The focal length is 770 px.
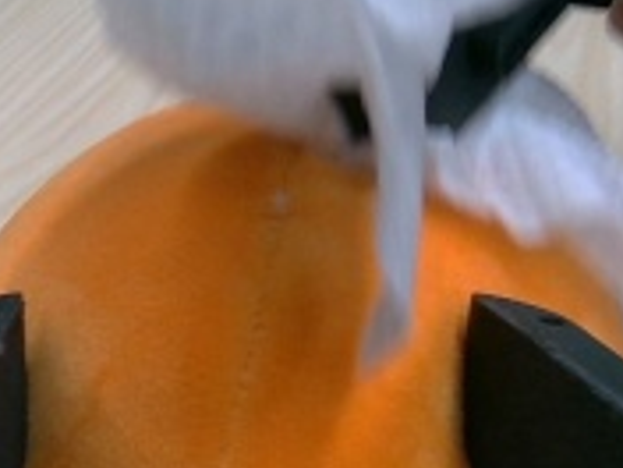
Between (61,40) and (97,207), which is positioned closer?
(97,207)

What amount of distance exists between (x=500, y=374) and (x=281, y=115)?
4.4cm

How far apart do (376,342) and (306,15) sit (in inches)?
1.53

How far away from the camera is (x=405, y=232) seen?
0.086 meters

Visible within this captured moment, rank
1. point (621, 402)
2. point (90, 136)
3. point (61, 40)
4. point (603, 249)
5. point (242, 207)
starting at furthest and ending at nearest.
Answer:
point (61, 40) > point (90, 136) > point (603, 249) > point (242, 207) > point (621, 402)

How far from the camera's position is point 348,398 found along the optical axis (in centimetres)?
8.6

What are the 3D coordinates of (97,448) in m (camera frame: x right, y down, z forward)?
(-0.024, 0.024, 0.083)

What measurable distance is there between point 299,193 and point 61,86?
0.855ft

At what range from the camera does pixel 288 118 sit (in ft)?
0.355

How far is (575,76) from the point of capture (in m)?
0.375

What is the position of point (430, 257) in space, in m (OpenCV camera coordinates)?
(0.014, 0.003, 0.097)

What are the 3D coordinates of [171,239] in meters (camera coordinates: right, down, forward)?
(-0.018, 0.001, 0.095)

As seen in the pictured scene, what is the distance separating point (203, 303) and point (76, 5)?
361mm

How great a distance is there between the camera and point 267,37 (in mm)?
96

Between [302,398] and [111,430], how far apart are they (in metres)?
0.022

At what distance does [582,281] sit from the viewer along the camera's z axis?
11.6cm

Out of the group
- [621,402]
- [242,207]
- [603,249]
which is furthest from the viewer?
[603,249]

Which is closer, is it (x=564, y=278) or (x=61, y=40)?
(x=564, y=278)

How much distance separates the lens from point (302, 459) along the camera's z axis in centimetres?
8.2

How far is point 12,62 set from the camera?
0.350 m

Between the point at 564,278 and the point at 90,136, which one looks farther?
the point at 90,136

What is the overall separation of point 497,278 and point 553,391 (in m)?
0.022

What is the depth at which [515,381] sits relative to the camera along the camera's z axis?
86 mm
